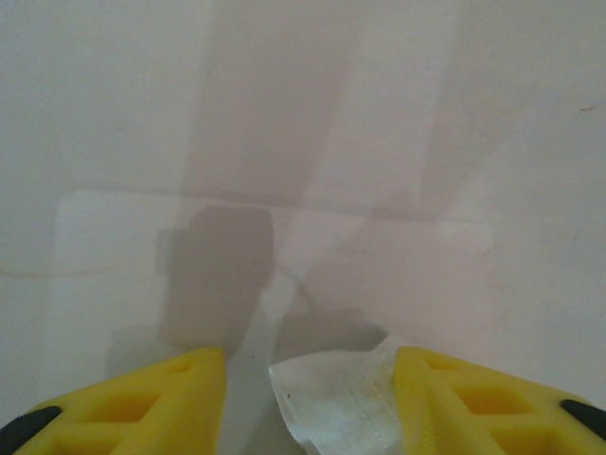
From the viewpoint of this photo, the point at (308, 67) is 102 mm away.
Relative to the camera, the point at (490, 41) is deeper than the point at (50, 18) by 28 mm.
The distance from the camera to the point at (296, 186) is 100 mm.
The point at (0, 219) lies at roughly 84 mm from the camera.
Along the camera's viewing axis, the point at (363, 264) is 104 mm out.
The vector from the point at (363, 264) to the point at (211, 256) has a length of 41 mm.
The distance from the camera to the point at (211, 256) comes out to 94 mm.
